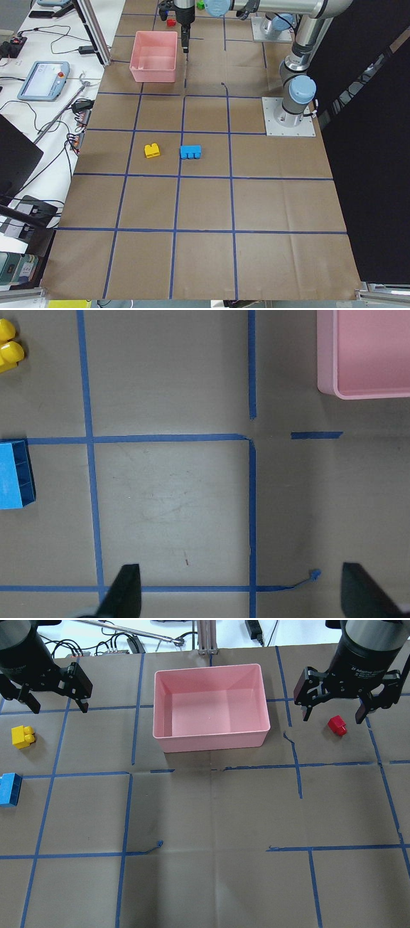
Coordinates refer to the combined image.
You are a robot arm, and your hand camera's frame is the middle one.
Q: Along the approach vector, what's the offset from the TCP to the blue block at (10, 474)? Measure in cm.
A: About 30.1 cm.
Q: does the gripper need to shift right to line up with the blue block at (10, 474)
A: No.
